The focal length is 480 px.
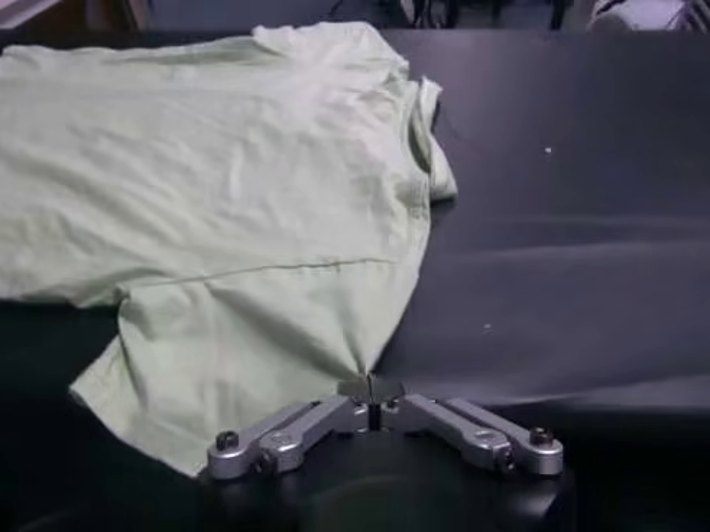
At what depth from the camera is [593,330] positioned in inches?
11.61

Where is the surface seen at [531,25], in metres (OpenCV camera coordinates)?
(1.098, -1.500, 3.000)

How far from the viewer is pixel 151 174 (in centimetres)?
40.1

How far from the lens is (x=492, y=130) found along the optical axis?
46.9 centimetres

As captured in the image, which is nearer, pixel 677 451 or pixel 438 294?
pixel 677 451

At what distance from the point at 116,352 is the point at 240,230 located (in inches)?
4.80

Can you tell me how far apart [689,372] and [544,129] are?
0.278 m

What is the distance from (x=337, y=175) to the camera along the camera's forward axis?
0.398 meters

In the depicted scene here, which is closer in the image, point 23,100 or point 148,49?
point 23,100

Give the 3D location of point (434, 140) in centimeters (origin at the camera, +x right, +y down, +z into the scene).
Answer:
(7.0, -11.0, 42.4)

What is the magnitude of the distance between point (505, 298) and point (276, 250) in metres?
0.159

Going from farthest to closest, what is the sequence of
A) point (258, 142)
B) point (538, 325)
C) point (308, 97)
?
1. point (308, 97)
2. point (258, 142)
3. point (538, 325)

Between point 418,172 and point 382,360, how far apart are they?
0.183 metres

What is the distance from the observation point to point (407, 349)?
0.287 m

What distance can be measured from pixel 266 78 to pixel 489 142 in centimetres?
26.9

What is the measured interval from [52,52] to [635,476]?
762mm

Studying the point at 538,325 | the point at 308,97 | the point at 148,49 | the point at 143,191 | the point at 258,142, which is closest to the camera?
the point at 538,325

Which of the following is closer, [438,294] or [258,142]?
[438,294]

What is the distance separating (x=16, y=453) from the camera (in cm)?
25.8

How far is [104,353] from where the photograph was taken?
0.899 feet

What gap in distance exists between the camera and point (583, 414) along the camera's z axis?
0.841ft

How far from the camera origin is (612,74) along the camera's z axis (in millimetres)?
556

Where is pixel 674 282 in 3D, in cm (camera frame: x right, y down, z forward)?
(21.5, 1.1, 32.3)
